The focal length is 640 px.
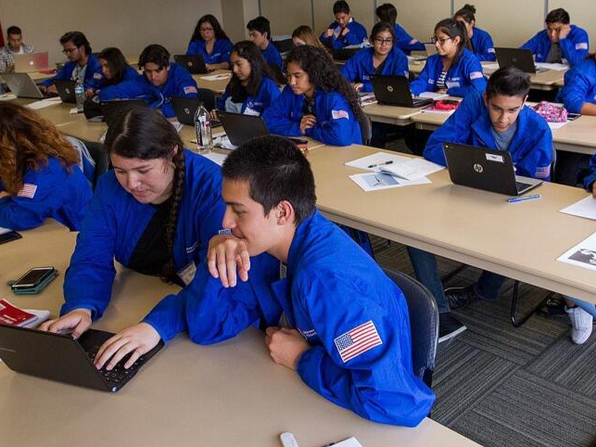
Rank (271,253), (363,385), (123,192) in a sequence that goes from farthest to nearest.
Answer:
(123,192)
(271,253)
(363,385)

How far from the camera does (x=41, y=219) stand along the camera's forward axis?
264cm

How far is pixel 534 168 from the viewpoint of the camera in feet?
9.76

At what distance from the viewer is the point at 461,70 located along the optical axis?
4704mm

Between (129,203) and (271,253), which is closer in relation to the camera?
(271,253)

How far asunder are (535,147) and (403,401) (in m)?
2.05

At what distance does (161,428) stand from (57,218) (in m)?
1.56

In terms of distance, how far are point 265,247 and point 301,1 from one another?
9041 millimetres

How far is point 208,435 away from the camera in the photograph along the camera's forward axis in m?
1.31

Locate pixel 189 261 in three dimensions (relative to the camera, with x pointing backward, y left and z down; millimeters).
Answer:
(-2085, 348, 121)

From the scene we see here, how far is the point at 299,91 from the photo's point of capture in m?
3.76

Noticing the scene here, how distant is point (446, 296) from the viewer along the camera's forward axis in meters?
3.19

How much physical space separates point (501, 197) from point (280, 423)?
1.56m

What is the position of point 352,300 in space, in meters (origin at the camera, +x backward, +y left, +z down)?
(-1.30, -0.11, 0.16)

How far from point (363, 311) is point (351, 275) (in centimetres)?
8

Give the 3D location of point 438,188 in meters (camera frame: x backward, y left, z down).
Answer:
(-2.71, -0.60, -0.15)

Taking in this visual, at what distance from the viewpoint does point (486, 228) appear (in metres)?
2.24

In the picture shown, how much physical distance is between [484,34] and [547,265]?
550cm

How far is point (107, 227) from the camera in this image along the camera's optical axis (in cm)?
204

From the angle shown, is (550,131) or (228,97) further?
(228,97)

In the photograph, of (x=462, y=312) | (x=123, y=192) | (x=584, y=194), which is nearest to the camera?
(x=123, y=192)

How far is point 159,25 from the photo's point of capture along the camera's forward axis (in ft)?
34.5
